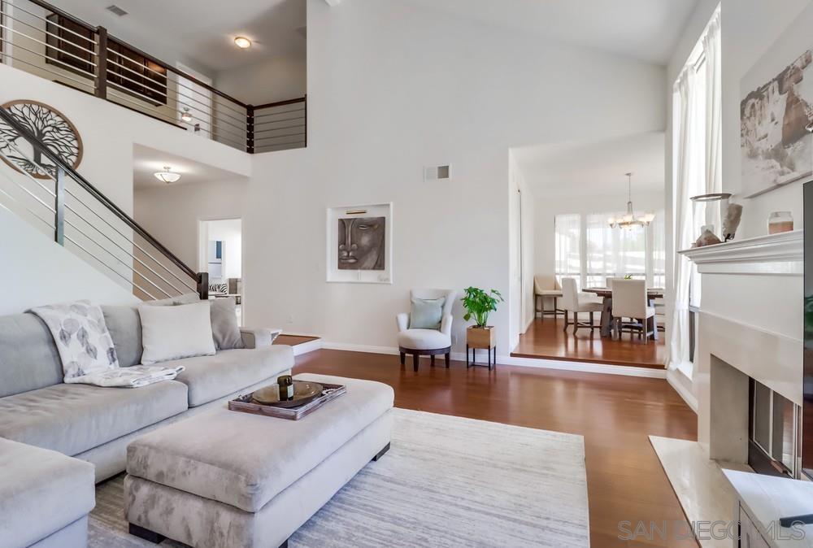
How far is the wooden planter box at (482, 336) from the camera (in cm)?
470.3
